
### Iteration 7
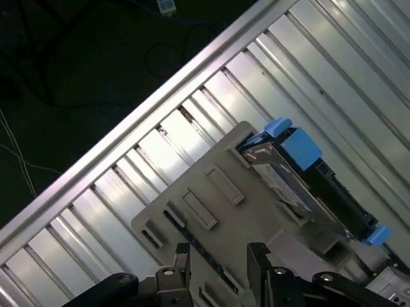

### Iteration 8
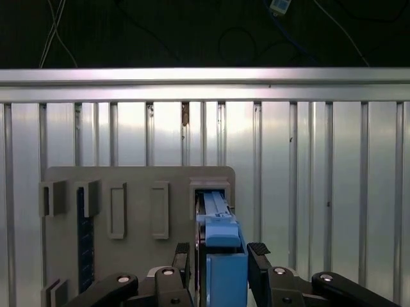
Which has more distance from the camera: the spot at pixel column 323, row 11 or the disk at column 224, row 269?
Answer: The spot at pixel column 323, row 11.
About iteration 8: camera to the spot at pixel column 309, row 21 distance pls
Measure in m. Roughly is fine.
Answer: 1.10 metres.
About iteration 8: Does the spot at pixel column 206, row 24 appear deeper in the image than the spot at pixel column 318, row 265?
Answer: Yes.
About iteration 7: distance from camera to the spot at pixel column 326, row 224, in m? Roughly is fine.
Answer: 0.22 metres.
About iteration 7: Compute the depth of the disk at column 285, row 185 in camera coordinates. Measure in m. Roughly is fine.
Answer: 0.24 metres.
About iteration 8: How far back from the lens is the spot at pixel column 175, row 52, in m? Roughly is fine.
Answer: 1.11 metres.
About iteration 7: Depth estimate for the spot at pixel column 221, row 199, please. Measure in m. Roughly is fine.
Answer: 0.33 metres.
